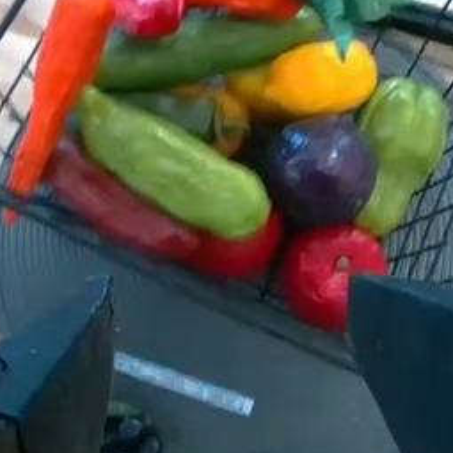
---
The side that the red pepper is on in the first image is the right.
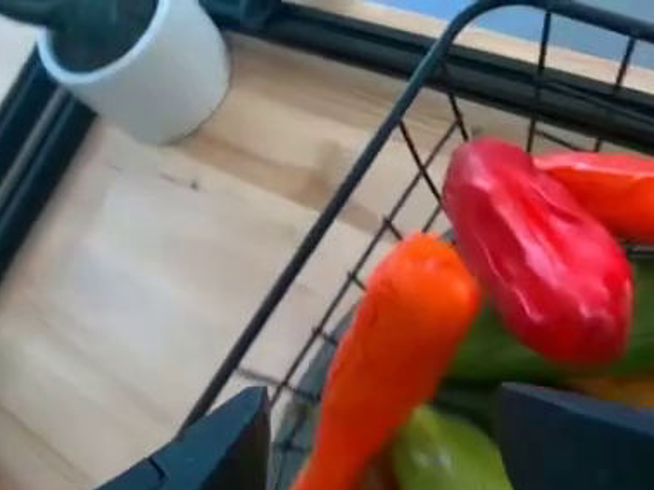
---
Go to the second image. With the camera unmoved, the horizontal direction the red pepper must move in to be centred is left.
